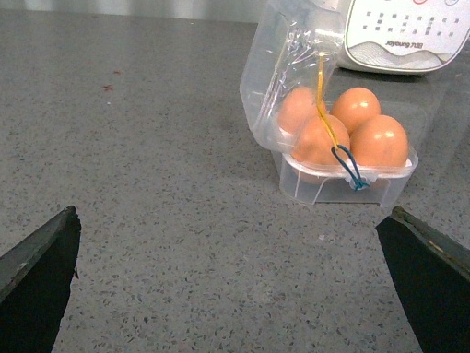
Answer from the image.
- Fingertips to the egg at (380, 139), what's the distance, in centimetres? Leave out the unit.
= 19.2
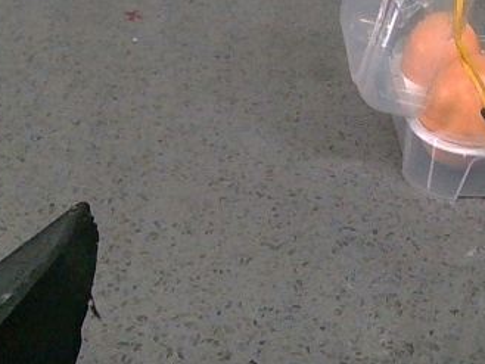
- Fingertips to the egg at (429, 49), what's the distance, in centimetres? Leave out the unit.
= 14.7
